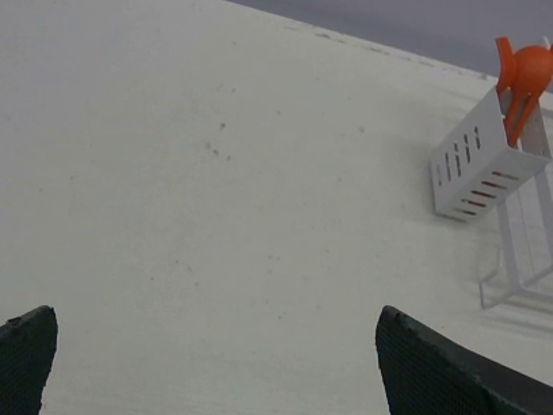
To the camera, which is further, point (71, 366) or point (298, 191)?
point (298, 191)

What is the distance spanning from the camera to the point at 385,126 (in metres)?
0.633

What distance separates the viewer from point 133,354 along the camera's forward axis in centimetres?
40.1

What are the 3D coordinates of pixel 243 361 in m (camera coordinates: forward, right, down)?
(0.425, -0.027, 0.127)

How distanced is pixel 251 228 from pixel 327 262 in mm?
79

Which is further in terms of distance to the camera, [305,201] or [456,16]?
[456,16]

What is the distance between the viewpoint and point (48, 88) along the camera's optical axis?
518 mm

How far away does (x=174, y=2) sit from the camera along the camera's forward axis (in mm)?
644

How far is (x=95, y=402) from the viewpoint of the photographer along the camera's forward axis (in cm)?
37.2

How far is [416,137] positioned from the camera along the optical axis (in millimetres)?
639

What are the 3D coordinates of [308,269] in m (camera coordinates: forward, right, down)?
(0.494, 0.029, 0.058)

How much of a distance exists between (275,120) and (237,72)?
0.246 ft

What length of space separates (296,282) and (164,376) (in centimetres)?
14.8

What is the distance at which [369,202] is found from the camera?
56.1 cm

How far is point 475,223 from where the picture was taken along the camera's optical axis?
1.942 feet

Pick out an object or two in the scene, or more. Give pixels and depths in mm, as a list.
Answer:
- small white cutlery basket [481,164]: 517 mm

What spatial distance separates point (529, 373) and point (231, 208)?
32.5cm

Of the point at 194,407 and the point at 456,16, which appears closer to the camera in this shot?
the point at 194,407
